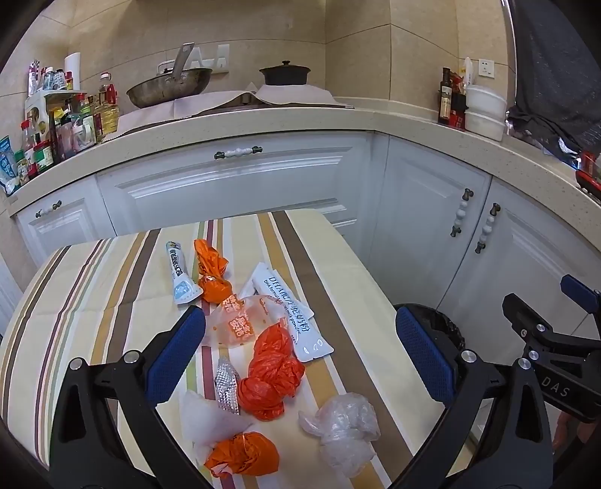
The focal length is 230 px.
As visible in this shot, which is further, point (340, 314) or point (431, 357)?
point (340, 314)

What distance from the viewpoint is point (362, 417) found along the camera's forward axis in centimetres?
14.5

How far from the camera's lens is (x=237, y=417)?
0.15 m

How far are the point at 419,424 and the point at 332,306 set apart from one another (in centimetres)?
18.2

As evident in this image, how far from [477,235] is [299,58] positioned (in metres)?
1.07

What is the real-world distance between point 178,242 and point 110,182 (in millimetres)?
281

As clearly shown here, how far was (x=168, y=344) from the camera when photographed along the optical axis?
0.237 ft

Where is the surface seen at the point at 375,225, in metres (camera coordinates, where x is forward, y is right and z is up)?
(0.772, 0.254, 0.062)

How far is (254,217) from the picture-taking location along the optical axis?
0.48 metres

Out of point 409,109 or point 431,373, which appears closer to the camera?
point 431,373

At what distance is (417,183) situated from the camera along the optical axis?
0.54 m

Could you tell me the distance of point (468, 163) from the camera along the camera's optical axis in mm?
376

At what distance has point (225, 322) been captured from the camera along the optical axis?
0.23m

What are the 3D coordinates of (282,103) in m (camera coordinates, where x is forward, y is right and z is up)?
(0.520, -0.049, 0.360)

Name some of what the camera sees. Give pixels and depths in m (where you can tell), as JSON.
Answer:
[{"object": "beige counter", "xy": [263, 120], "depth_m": 0.489}, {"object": "silver blister pack", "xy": [227, 386], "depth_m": 0.182}, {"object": "small white tube", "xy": [180, 275], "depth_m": 0.293}, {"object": "striped tablecloth", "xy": [94, 301]}, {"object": "white milk-powder sachet", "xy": [289, 316], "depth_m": 0.246}, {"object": "white tissue", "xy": [209, 418], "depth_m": 0.137}]

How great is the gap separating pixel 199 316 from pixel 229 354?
15.7 centimetres

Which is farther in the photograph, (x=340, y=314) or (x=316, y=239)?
(x=316, y=239)

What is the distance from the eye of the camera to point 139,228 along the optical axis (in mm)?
522
